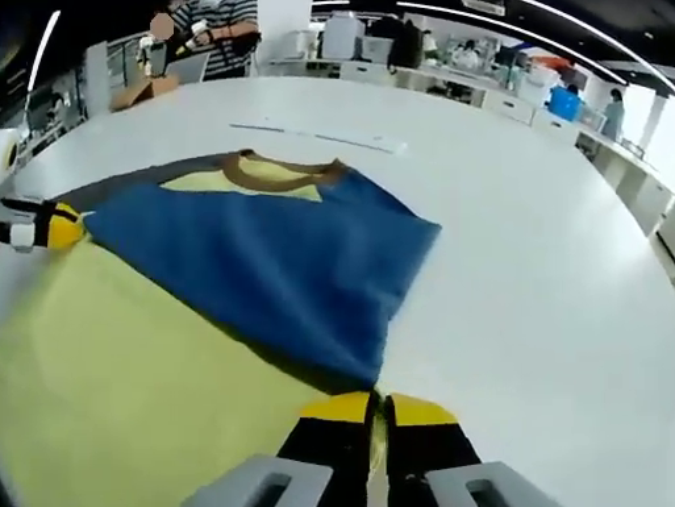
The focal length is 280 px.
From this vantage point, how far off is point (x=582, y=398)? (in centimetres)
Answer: Around 9.7 centimetres.
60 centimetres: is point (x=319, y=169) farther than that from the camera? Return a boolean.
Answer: false
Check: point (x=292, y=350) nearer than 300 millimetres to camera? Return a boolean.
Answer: true
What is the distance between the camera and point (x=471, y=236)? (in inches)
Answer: 8.2 inches, roughly.
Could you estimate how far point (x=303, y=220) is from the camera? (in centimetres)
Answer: Roughly 20.7 centimetres.
